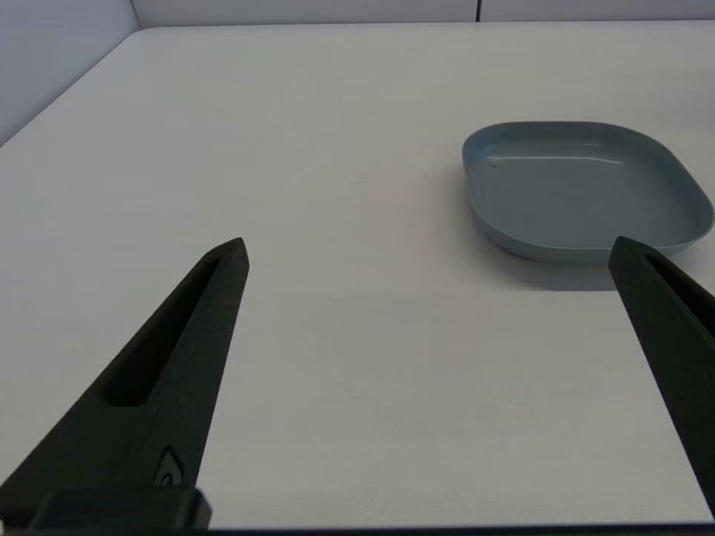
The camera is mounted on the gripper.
[request] Tell me the distance between the camera and the grey dish @ (690, 193).
A) 0.30 metres
B) 0.63 metres
[reply] A)
[request] Depth to pixel (651, 199), please.
A) 0.12 metres
B) 0.31 metres
C) 0.19 metres
D) 0.51 metres
[reply] B)
[request] Along the viewing direction, how far away is pixel (487, 467)?
A) 0.11 metres
B) 0.19 metres
[reply] B)
[request] Pixel (11, 433) to pixel (651, 199), how far?
A) 0.38 metres
B) 0.24 metres
[reply] A)
[request] Please report the distance between the lens and pixel (377, 427).
A) 1.89 metres
B) 0.43 metres
C) 0.91 metres
D) 0.21 metres
[reply] D)
